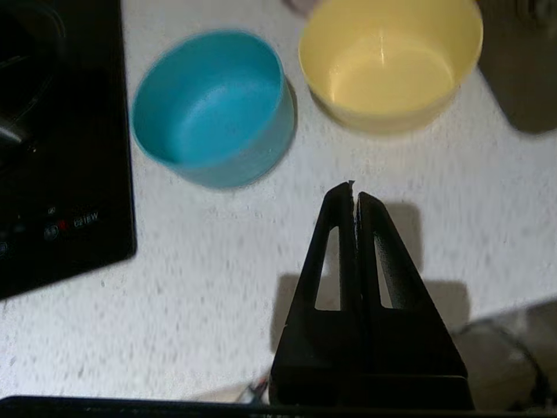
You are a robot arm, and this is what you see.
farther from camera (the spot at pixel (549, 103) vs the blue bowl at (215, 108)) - The blue bowl at (215, 108)
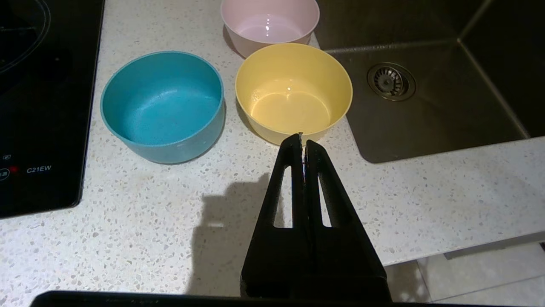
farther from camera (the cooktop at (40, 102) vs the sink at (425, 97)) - The sink
